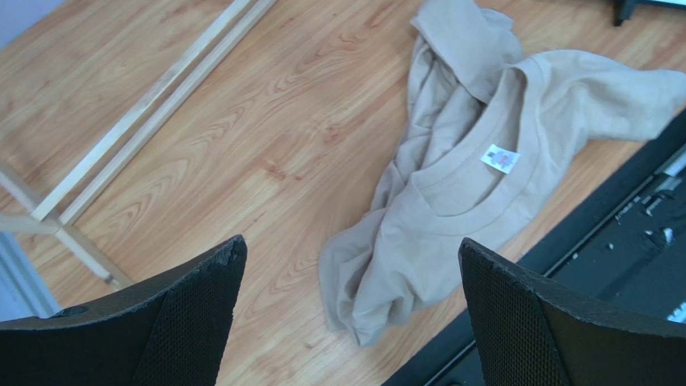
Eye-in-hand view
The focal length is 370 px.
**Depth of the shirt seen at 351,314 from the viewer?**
Approximately 38.8 cm.

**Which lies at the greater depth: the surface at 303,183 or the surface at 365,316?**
Probably the surface at 303,183.

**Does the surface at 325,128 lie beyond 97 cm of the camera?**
Nope.

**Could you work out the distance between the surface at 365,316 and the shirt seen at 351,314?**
It comes to 3.4 cm.

